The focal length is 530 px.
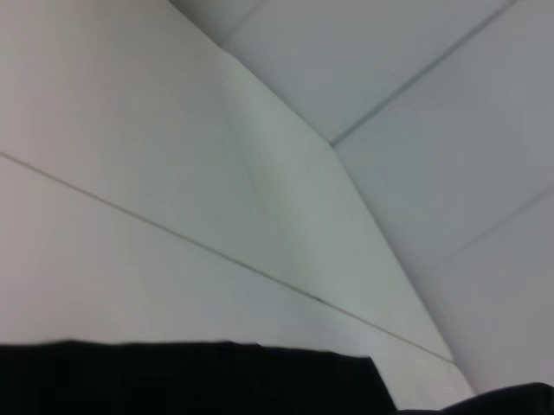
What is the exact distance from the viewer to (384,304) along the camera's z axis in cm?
79.5

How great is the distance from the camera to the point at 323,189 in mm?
928

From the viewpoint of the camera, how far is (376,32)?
1.038m

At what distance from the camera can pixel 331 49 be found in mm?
1039

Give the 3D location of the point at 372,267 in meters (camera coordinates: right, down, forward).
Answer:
(0.168, 0.094, 0.874)

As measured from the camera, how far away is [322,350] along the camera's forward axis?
52.3 centimetres

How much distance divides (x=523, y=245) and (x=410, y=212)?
22.1 centimetres

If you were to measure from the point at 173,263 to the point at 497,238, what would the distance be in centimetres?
74.3

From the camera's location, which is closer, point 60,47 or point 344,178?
point 60,47

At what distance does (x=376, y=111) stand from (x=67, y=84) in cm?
84.3

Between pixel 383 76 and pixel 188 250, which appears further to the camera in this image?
pixel 383 76

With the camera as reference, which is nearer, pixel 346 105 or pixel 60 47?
pixel 60 47

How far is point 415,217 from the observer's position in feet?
3.522

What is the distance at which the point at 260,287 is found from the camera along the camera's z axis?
1.643 feet

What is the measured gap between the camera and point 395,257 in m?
1.066

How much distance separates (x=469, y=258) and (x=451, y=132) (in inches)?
10.39

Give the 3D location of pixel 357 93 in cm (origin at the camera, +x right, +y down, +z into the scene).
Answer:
(18.5, -25.2, 113.5)

